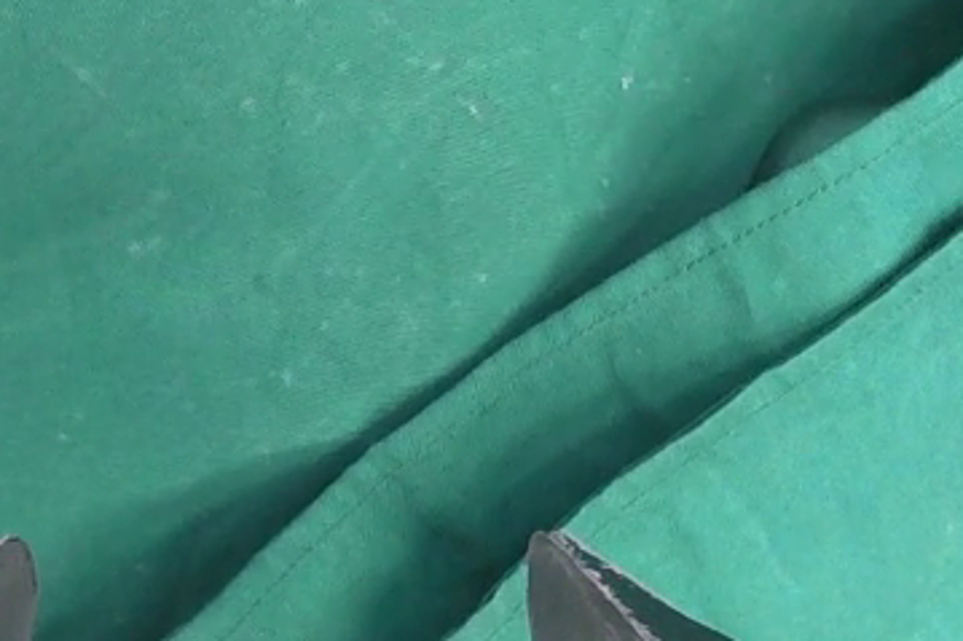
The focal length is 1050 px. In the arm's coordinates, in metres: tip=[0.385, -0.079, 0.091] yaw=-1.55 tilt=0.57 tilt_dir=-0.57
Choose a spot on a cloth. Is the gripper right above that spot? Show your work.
Cloth: at (272, 172)
Going straight down, the gripper lands at: (169, 368)
Error right in the image ≈ 0.022 m
Error up in the image ≈ 0.039 m
Image right, in the arm's axes = (cos(yaw), sin(yaw)) = (cos(-1.55), sin(-1.55)) = (0.021, -1.000)
Image up, in the arm's axes = (-sin(yaw), cos(yaw)) = (1.000, 0.021)
Move = error right × image right + error up × image up = 0.022 × (0.021, -1.000) + 0.039 × (1.000, 0.021) = (0.039, -0.021) m
New position = tip + move = (0.385, -0.079) + (0.039, -0.021) = (0.424, -0.100) m
Length of the move = √(0.039² + (-0.021)²) = 0.044 m
Lined up (within 0.02 m)? 0.044 ≥ 0.02, so no
